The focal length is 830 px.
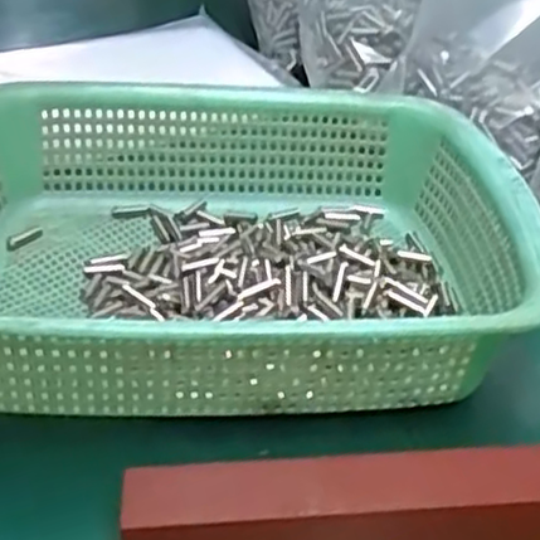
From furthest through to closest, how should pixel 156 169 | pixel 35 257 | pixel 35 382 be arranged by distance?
pixel 156 169
pixel 35 257
pixel 35 382

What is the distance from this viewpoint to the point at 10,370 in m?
0.34

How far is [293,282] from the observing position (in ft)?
1.41

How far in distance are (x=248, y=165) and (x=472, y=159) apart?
13.9 cm

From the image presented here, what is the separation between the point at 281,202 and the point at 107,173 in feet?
0.35

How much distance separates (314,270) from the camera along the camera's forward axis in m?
0.43

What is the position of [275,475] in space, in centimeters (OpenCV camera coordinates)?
(0.2, 7.3, 31.0)

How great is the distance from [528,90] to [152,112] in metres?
0.24

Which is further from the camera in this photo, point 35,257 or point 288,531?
point 35,257

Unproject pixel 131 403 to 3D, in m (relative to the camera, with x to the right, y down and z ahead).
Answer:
(-0.058, 0.055, 0.360)

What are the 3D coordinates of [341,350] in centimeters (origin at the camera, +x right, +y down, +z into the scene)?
(3.0, 3.2, 34.6)

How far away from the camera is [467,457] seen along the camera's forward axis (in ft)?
1.06

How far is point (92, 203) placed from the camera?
0.50m

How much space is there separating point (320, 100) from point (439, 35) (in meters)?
0.12

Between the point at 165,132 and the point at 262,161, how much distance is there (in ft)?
0.20

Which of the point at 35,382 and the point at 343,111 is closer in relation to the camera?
the point at 35,382

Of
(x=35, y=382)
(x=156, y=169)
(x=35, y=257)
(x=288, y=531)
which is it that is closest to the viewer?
(x=288, y=531)

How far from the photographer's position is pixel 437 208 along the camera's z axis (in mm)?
484

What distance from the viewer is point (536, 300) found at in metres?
0.34

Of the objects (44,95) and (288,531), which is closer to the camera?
(288,531)

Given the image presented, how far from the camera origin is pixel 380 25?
0.61 m

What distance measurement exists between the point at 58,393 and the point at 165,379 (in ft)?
0.14

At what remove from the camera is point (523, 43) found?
549mm
